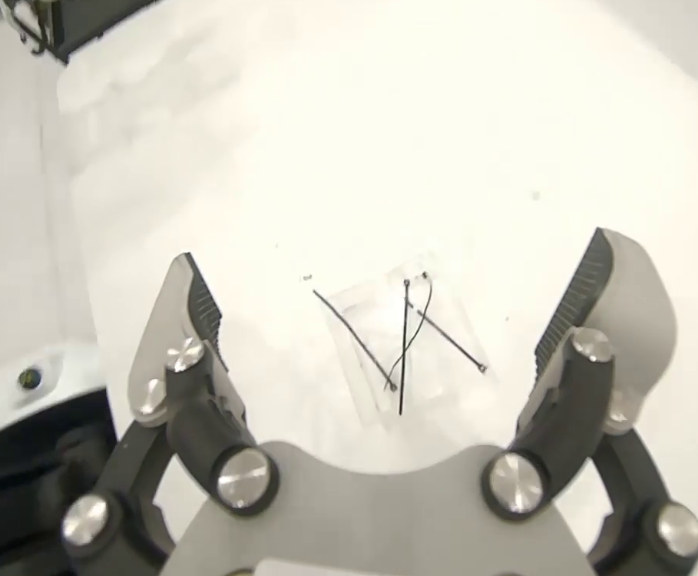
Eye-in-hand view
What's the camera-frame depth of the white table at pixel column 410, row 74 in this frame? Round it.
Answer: Close to 35cm.
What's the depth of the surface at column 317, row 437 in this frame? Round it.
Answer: Close to 29cm.
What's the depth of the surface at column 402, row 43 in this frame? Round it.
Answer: Close to 36cm.
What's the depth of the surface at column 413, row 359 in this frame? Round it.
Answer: Close to 29cm.
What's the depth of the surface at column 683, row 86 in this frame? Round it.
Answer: Close to 27cm.
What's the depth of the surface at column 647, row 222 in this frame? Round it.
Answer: Close to 26cm.
